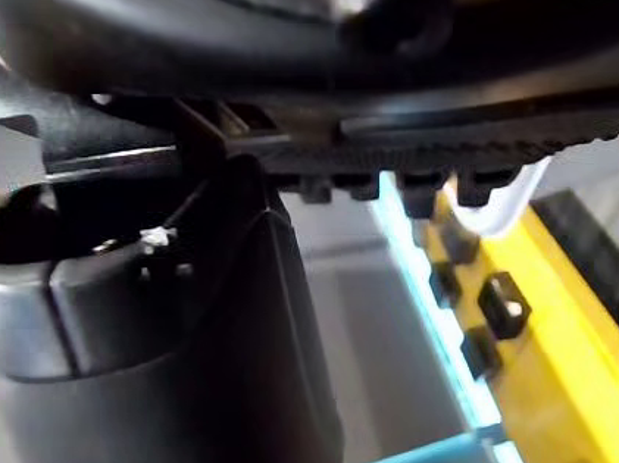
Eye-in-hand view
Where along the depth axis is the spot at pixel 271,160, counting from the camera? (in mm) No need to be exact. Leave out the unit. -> 85
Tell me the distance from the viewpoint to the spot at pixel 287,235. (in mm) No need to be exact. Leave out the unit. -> 77
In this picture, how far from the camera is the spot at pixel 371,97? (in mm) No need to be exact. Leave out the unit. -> 60
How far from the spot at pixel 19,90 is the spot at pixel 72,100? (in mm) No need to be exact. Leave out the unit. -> 9
